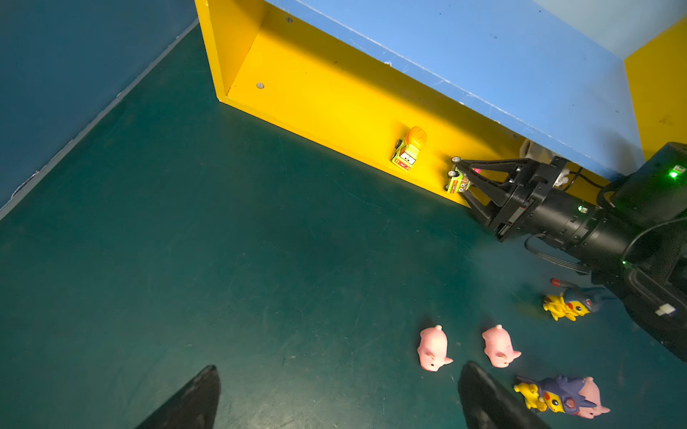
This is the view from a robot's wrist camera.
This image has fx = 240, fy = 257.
Input: Which way should the gripper drift, right or left, to bump into the pig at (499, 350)?
Output: right
Input: Splitting the image down the middle, would the left piece hold more or less of the pig than the right piece?
Output: less
